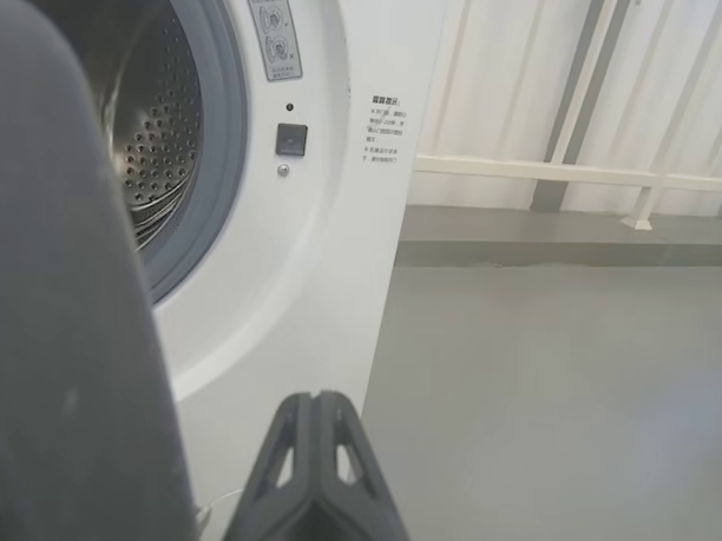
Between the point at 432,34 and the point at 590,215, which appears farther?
the point at 590,215

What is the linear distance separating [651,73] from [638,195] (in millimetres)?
440

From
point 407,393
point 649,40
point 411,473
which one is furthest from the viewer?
point 649,40

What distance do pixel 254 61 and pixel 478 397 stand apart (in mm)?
706

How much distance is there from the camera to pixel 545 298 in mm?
1329

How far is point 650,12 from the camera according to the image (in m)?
1.37

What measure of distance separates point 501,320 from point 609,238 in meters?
0.59

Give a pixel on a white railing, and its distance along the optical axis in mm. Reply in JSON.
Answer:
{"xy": [640, 70], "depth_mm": 1431}

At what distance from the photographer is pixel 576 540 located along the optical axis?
0.70 m

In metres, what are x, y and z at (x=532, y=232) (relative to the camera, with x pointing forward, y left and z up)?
(1.557, -0.448, 0.095)

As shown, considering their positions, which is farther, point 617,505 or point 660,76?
point 660,76

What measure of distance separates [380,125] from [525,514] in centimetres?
55.2

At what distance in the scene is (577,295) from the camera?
138.1 centimetres

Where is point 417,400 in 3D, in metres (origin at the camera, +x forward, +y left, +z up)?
(0.905, -0.088, -0.204)

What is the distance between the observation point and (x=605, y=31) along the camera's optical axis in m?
1.39

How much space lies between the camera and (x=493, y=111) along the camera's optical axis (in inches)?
57.63

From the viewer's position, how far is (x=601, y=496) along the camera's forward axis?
779 mm

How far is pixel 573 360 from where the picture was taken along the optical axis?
1105mm
